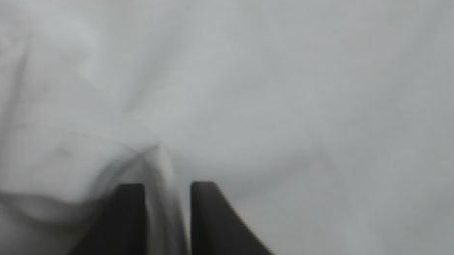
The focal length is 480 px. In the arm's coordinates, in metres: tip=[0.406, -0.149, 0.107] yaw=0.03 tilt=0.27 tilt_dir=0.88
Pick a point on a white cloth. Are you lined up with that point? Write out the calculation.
White cloth: pixel (72, 38)
Going straight down, the gripper lands at: (158, 190)
Offset right in the picture ≈ -0.022 m
Offset up in the picture ≈ 0.045 m
Picture right, in the arm's axes = (cos(yaw), sin(yaw)) = (cos(0.03), sin(0.03)) = (1.000, 0.030)
Picture up, in the arm's axes = (-sin(yaw), cos(yaw)) = (-0.030, 1.000)
Move = offset right × picture right + offset up × picture up = -0.022 × (1.000, 0.030) + 0.045 × (-0.030, 1.000) = (-0.023, 0.044) m
Goal = tip + move = (0.406, -0.149) + (-0.023, 0.044) = (0.383, -0.105) m
Distance to move = √((-0.023)² + 0.044²) = 0.050 m
Lined up (within 0.02 m)? 0.050 ≥ 0.02, so no
